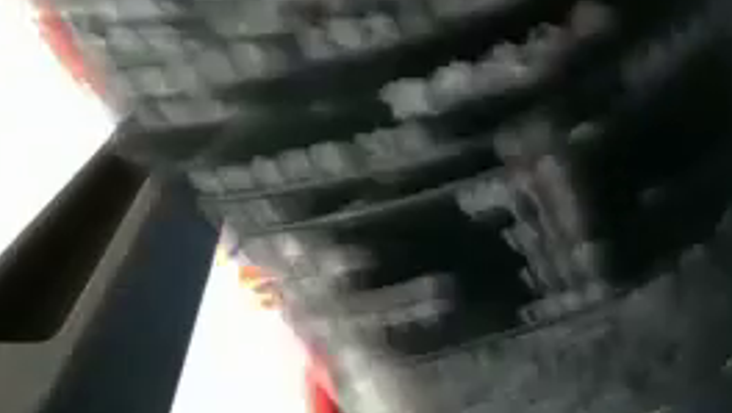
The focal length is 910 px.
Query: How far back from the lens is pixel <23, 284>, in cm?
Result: 9.1 cm
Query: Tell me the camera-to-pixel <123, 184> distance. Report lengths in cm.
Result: 10.0 cm
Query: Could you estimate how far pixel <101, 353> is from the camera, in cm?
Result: 8.6 cm
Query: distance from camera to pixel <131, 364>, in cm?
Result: 9.4 cm
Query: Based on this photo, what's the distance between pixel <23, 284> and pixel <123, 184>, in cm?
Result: 1.4 cm
